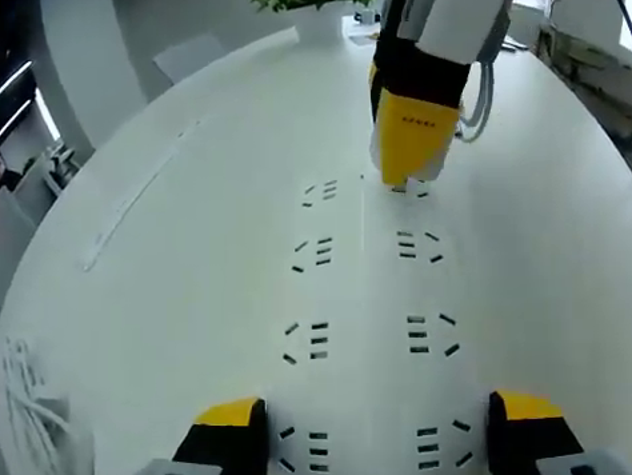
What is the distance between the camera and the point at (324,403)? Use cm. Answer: Its depth is about 8.8 centimeters.
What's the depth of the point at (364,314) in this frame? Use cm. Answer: 11.7 centimeters from the camera.
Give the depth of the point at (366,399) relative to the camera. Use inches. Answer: It's about 3.3 inches away.
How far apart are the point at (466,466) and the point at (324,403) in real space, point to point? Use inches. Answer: Best guess: 2.2 inches.
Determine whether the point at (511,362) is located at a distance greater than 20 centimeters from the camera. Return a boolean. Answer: False
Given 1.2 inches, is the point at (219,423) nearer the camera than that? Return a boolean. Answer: False
